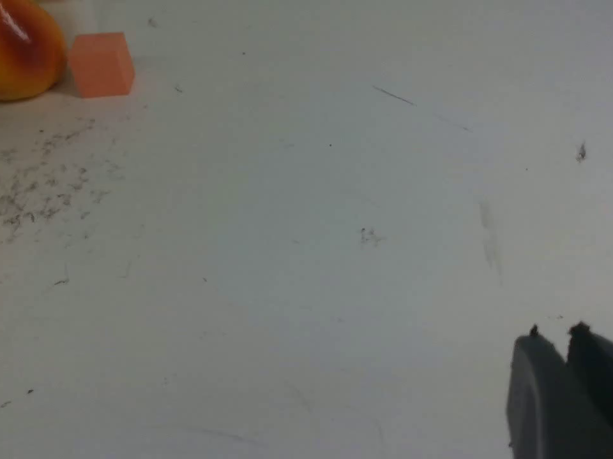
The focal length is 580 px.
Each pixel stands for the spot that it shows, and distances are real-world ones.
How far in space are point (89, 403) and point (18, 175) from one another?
186 millimetres

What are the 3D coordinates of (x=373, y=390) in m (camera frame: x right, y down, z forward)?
(0.028, 0.068, 0.244)

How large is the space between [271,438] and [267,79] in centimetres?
29.3

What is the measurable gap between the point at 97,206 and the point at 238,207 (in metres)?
0.084

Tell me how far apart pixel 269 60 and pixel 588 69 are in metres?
0.242

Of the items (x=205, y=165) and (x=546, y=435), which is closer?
(x=546, y=435)

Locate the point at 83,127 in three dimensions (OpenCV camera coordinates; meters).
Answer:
(-0.155, -0.071, 0.410)

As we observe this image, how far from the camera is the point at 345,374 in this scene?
25.0 cm

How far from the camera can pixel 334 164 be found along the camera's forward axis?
1.188 ft

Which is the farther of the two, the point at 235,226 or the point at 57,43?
the point at 57,43

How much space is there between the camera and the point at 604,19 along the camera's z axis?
0.483m

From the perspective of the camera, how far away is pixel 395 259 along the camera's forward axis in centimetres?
29.8

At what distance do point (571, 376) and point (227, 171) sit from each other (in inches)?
11.40

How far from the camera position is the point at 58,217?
0.340m

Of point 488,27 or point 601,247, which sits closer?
point 601,247

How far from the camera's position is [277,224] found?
325 mm

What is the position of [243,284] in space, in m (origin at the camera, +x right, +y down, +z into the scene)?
(-0.032, 0.028, 0.293)

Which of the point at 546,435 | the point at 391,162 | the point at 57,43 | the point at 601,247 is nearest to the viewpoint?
the point at 546,435

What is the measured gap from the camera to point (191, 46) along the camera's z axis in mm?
497

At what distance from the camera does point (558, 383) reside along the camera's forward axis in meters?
0.094

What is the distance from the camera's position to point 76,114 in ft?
1.390

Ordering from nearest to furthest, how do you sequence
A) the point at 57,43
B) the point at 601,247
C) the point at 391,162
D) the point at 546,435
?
1. the point at 546,435
2. the point at 601,247
3. the point at 391,162
4. the point at 57,43
